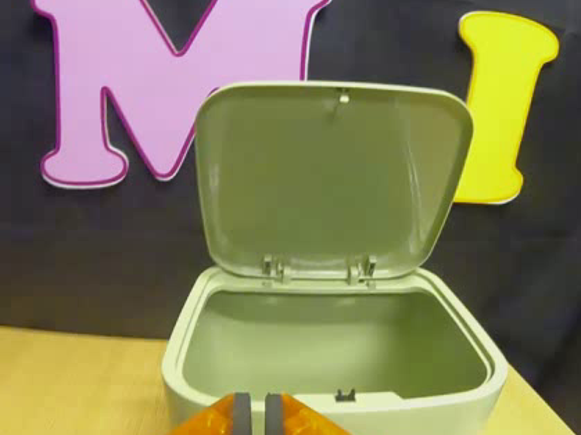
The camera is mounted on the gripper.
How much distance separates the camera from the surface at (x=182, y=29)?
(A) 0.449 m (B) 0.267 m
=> A
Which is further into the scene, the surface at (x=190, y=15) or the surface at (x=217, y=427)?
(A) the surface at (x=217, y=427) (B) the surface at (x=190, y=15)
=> B
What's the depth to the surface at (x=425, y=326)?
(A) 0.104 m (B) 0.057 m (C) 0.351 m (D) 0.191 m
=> C
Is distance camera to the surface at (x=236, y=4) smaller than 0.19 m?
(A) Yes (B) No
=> B
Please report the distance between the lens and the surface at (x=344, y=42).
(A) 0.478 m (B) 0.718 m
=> A
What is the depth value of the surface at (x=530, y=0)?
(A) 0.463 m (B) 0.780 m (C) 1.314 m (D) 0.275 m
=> A
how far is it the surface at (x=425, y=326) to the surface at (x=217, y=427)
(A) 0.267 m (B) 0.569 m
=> A
